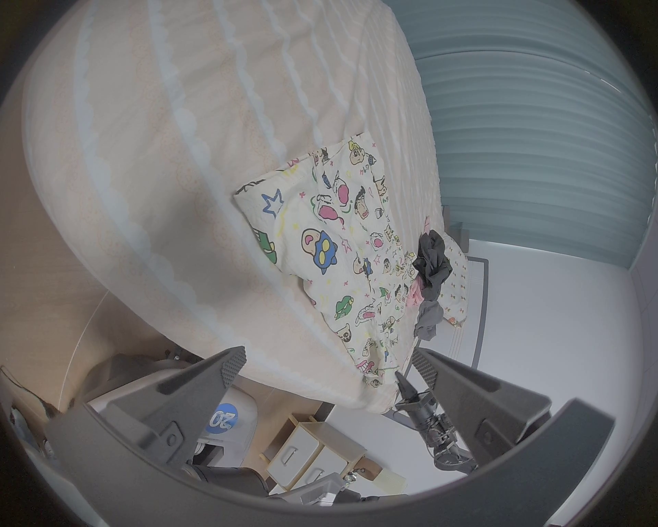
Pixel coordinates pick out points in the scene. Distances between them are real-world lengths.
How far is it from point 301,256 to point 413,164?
60.3 centimetres

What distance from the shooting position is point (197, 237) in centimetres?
12.5

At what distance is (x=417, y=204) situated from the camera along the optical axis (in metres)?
0.62

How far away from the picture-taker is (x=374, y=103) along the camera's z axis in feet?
1.00

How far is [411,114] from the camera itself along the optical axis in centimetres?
51.2

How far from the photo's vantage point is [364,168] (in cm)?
29.3

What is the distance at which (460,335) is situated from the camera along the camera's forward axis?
1.01 metres

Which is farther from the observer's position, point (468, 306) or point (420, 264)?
point (468, 306)

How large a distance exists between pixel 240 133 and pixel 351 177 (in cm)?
18.4

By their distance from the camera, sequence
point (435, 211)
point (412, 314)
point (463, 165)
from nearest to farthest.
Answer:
point (412, 314)
point (435, 211)
point (463, 165)

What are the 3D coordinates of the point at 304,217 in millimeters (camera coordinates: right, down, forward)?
(-24, -48, 179)

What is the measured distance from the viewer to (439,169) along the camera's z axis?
1260mm

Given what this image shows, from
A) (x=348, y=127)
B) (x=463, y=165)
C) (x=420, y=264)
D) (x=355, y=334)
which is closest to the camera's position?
(x=348, y=127)

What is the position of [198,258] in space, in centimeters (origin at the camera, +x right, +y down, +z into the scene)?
(-10.8, -0.4, 12.8)

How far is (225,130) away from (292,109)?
0.09m

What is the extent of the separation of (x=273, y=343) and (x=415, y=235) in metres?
0.63

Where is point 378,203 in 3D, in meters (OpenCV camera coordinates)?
(0.107, -0.124, 0.353)

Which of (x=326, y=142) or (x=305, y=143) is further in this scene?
(x=326, y=142)

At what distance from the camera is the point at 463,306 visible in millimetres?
1079

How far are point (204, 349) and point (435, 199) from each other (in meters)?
1.20

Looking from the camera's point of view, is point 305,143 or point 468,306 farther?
point 468,306

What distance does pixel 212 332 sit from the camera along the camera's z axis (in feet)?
0.48

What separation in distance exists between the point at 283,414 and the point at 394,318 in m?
0.92
